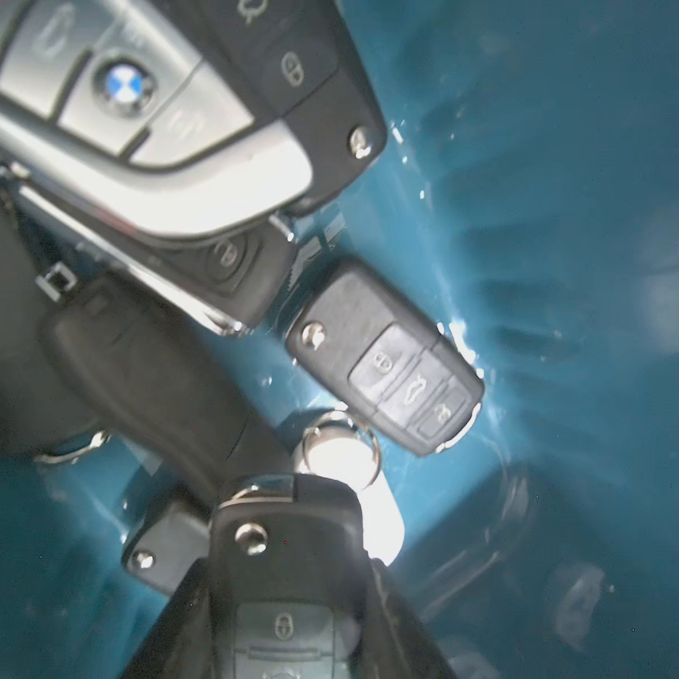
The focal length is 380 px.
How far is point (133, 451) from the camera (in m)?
0.119
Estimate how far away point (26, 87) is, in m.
0.066
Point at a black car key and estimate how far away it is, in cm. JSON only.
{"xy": [361, 338], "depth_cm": 11.2}
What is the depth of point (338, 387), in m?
0.115
